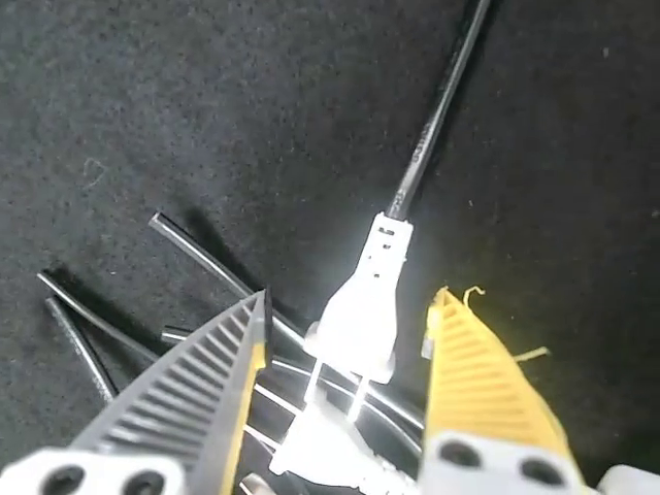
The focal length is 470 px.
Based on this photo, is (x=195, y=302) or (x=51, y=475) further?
(x=195, y=302)

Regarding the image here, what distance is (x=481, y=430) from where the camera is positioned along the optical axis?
0.273 ft

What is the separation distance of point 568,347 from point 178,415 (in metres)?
0.092

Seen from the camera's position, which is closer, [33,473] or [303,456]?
[33,473]

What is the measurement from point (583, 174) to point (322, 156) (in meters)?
0.061

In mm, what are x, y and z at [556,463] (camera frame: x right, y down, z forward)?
(38, 36, 75)

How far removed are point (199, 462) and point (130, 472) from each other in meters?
0.012

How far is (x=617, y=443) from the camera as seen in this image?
118 mm

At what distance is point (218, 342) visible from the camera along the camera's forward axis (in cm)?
10.4

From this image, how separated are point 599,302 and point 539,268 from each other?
1.6 centimetres

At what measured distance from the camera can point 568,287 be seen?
0.370ft

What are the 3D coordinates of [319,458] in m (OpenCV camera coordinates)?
(0.000, 0.058, 0.125)

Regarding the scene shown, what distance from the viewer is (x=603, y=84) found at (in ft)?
0.335

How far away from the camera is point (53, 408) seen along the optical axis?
159mm

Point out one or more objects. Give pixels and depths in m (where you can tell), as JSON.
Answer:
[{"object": "white two-prong plug", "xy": [359, 309]}, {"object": "white socket", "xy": [315, 449], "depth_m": 0.125}]

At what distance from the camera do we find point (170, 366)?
3.79 inches

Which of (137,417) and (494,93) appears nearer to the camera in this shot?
(137,417)

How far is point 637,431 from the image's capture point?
0.382ft
